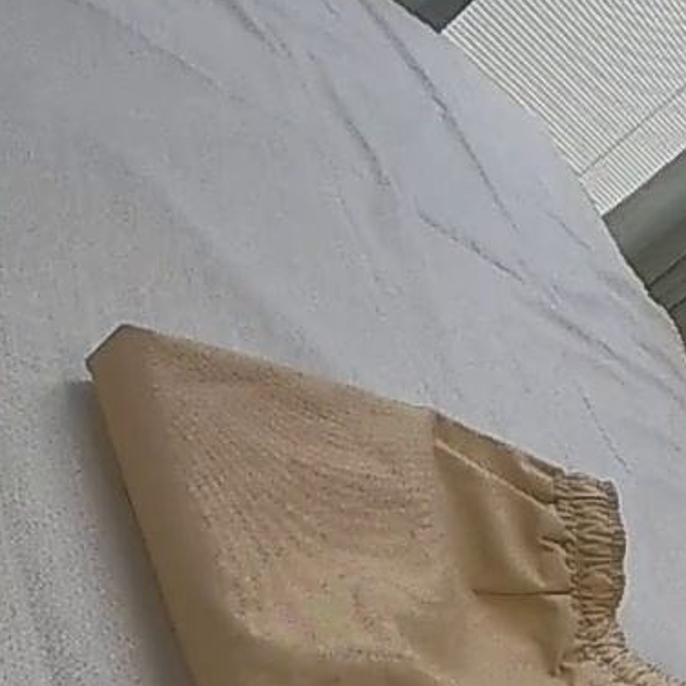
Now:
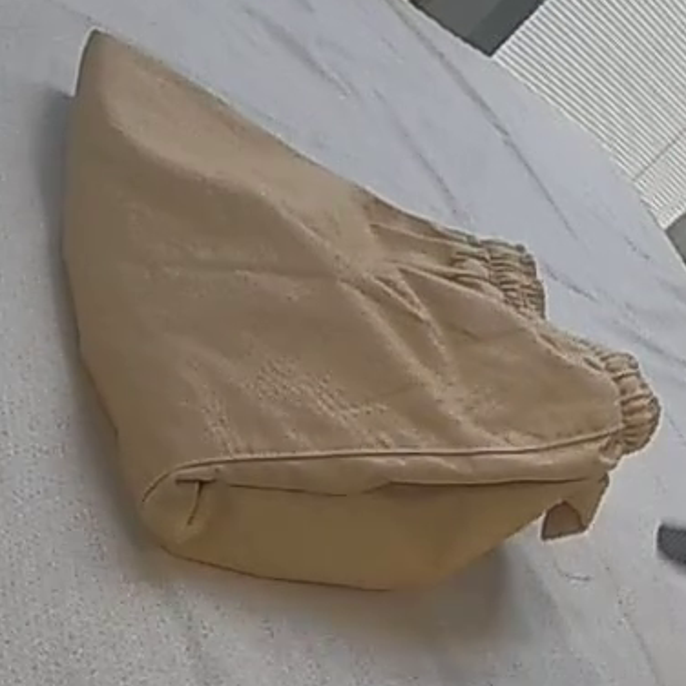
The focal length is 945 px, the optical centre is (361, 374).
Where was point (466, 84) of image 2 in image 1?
[409, 57]
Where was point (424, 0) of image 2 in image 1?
out of view
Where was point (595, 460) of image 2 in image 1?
moved
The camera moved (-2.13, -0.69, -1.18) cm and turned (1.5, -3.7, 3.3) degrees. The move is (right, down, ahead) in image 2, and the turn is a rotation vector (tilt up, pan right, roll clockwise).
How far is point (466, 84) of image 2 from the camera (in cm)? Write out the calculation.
In image 1: (409, 57)
Lens distortion: too large to triangulate
Depth by eye ≈ 109.6 cm
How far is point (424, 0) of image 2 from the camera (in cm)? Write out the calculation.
In image 1: out of view, so can't triangulate
Depth by eye ≈ 146.3 cm
